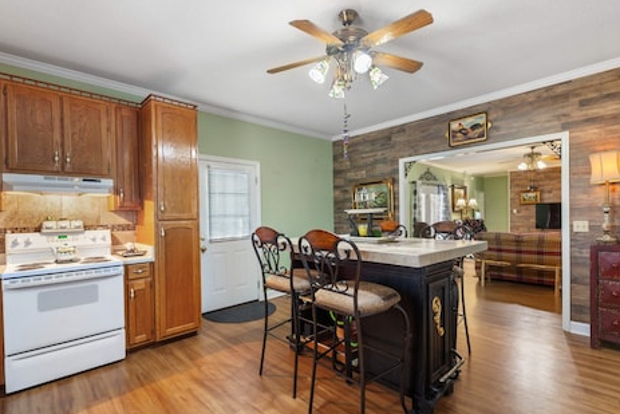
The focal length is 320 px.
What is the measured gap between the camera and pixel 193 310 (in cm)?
320

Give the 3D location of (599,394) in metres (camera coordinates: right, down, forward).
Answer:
(1.94, 1.27, 2.14)

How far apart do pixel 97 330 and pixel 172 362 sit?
0.66 m

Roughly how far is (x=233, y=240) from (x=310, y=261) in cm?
228

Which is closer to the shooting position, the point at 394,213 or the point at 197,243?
the point at 197,243

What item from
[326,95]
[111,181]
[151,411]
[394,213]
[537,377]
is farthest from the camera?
[394,213]

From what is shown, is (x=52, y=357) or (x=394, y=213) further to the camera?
(x=394, y=213)

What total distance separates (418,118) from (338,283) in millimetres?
3358

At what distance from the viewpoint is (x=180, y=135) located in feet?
10.4

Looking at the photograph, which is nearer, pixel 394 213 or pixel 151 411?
pixel 151 411

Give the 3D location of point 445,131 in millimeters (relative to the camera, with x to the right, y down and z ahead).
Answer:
(1765, -974, 4235)

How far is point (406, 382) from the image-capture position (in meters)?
2.06

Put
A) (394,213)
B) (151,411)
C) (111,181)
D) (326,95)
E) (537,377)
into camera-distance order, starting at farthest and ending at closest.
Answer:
(394,213) → (326,95) → (111,181) → (537,377) → (151,411)

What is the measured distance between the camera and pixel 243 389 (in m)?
2.23

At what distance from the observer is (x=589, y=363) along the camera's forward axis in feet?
8.44

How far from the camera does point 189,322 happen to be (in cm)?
316

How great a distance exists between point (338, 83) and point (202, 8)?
1.04 meters

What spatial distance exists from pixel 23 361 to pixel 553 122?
5162mm

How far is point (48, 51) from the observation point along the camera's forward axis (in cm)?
263

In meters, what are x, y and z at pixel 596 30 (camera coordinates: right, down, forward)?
(2.20, -1.35, 2.53)

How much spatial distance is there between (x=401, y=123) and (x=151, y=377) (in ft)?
14.0

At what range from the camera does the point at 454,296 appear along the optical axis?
2.22 m

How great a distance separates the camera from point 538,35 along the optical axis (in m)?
2.58
